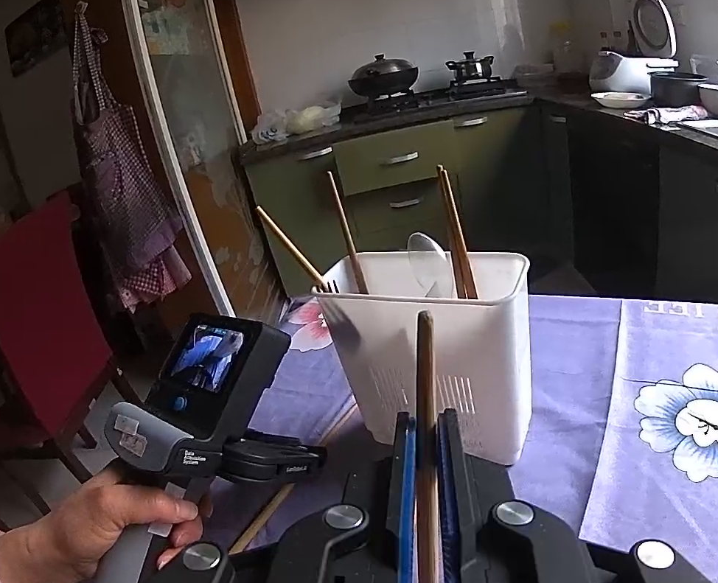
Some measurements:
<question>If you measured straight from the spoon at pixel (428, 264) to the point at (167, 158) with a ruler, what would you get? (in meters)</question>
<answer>Approximately 1.20 m.</answer>
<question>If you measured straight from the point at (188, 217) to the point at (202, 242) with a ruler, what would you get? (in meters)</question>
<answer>Approximately 0.10 m.</answer>
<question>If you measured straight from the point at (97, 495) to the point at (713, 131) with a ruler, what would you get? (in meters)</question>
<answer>Approximately 1.28 m.</answer>
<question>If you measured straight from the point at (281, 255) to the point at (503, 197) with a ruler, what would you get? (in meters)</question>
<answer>Approximately 1.05 m.</answer>
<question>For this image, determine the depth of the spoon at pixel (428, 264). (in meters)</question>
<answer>Approximately 0.33 m.</answer>
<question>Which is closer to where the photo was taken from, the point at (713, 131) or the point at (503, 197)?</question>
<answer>The point at (713, 131).</answer>
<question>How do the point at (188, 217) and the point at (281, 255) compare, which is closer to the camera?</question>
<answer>The point at (188, 217).</answer>
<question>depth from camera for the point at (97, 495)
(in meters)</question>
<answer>Approximately 0.23 m.</answer>
